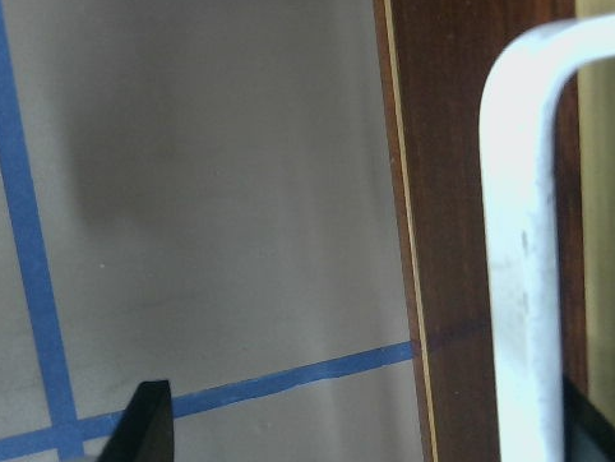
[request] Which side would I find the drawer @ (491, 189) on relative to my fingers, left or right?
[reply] Right
